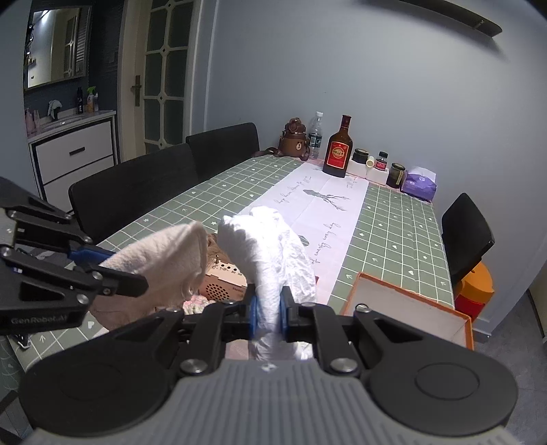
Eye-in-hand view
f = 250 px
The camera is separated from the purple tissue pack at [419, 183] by 94 cm.
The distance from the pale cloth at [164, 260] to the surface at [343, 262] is 46 cm.
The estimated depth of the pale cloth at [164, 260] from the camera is 18 cm.
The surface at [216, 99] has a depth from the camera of 125 cm.
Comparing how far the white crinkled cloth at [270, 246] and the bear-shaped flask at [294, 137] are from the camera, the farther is the bear-shaped flask.
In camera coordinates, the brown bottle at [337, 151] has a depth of 95 cm.
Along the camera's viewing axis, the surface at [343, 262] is 56 cm out.
